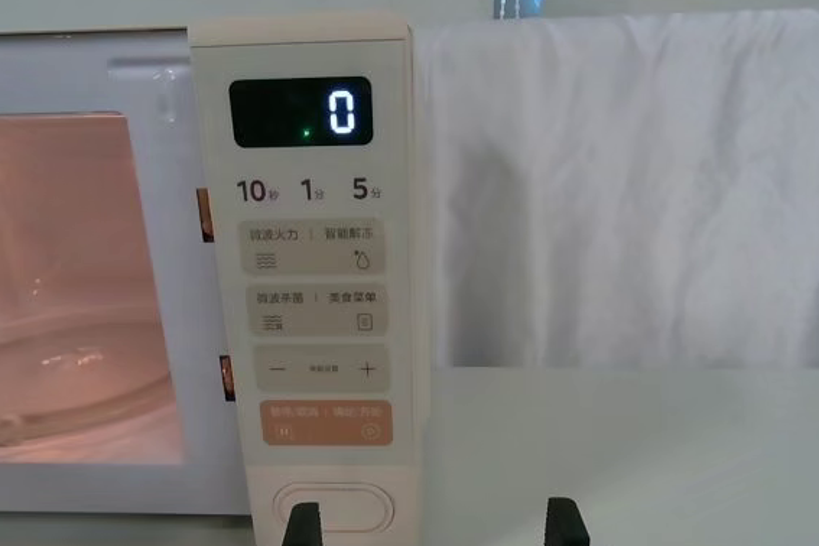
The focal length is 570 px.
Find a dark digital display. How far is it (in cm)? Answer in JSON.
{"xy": [315, 111], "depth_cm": 21.0}
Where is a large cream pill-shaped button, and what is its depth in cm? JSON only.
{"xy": [351, 506], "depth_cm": 27.1}
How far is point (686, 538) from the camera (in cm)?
31.0
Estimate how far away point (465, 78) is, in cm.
52.1
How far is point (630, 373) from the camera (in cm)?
50.4
